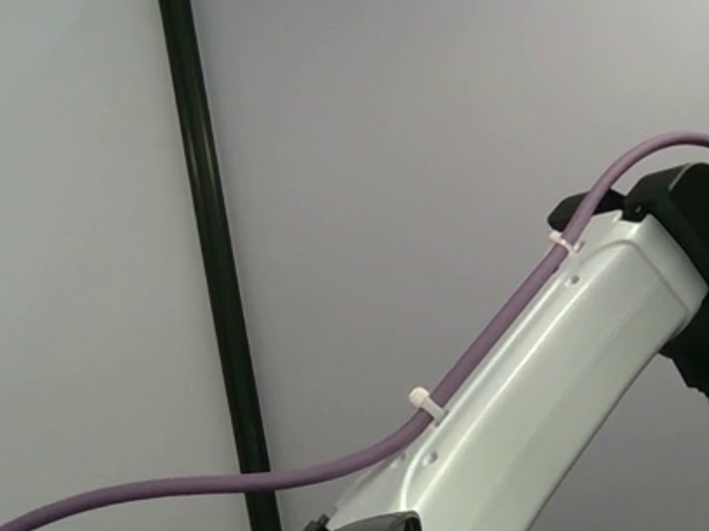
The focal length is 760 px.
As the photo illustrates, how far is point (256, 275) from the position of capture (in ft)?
3.392

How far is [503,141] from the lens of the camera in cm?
84.2

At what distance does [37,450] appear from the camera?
0.810 metres

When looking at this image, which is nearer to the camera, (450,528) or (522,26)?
(450,528)

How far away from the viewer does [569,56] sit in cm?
79.9

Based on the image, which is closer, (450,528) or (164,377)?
(450,528)

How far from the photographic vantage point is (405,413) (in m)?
0.923

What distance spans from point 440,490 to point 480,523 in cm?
2.0

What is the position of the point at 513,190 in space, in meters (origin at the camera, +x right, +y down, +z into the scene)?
(0.178, -0.085, 0.838)

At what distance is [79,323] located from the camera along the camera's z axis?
0.873m

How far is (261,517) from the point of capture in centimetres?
102.8

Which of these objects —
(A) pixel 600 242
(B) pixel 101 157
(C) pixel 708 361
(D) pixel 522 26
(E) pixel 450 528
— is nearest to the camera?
(E) pixel 450 528

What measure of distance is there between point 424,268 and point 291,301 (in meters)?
0.199

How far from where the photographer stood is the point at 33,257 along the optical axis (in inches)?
33.09

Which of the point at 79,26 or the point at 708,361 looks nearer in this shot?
the point at 708,361

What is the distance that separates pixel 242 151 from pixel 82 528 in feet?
1.600

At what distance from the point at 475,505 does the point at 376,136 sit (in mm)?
709

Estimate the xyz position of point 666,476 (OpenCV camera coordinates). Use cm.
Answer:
(33.2, 22.6, 75.4)

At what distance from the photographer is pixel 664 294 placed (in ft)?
0.976

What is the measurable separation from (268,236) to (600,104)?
0.457 meters

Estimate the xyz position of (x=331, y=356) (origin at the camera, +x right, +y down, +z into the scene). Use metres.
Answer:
(-0.027, 0.117, 0.978)

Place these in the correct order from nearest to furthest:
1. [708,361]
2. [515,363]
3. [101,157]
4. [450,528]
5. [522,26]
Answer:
[450,528], [515,363], [708,361], [522,26], [101,157]

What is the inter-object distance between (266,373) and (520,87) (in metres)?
0.496
